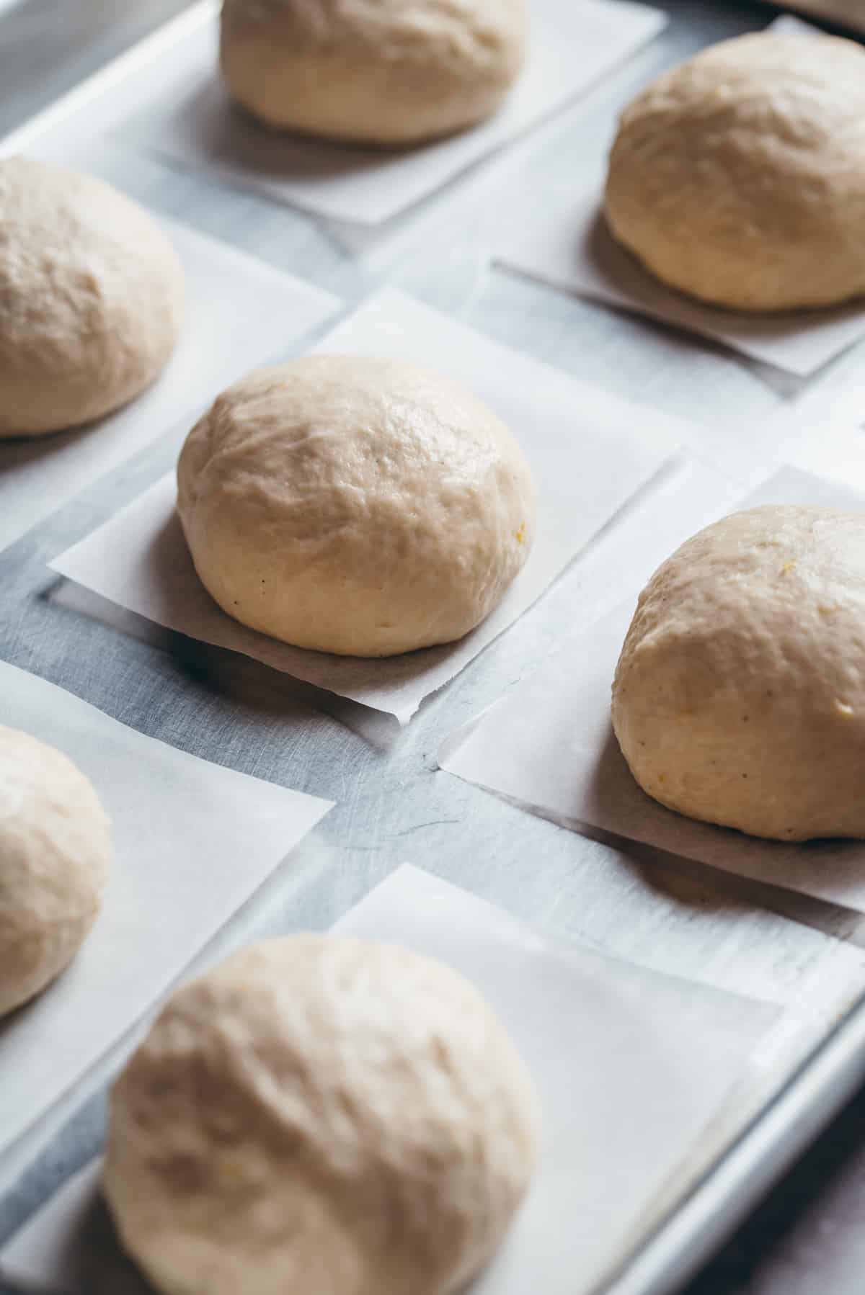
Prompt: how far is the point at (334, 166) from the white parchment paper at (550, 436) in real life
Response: Somewhere around 11.9 centimetres.

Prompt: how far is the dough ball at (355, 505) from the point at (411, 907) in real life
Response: Somewhere around 8.7 centimetres.

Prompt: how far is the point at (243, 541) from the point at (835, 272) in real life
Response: Somewhere around 16.2 centimetres.

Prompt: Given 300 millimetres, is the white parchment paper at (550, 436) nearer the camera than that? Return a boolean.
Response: false

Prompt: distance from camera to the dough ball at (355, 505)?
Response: It's roughly 44.3 centimetres from the lens.

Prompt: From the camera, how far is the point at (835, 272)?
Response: Its depth is about 50.8 centimetres.

